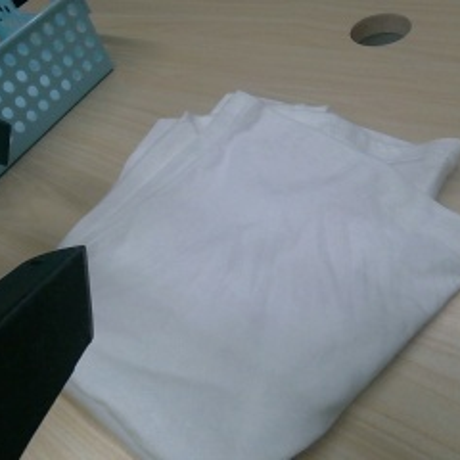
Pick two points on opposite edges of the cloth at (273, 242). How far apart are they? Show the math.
Actual span: about 23.3 cm
Edges: (105, 424), (376, 132)
Span in pixels = sqrt((376 - 105)^2 + (424 - 132)^2) = 398 px
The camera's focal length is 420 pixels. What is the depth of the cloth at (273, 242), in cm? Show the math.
Distance from the camera = focal length * actual span / span in pixels = 420 * 23.3 / 398 = 24.6 cm
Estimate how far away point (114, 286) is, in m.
0.238
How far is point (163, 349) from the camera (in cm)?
21.2
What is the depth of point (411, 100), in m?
0.292
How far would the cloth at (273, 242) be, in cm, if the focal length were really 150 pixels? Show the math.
Distance from the camera = focal length * actual span / span in pixels = 150 * 23.3 / 398 = 8.8 cm
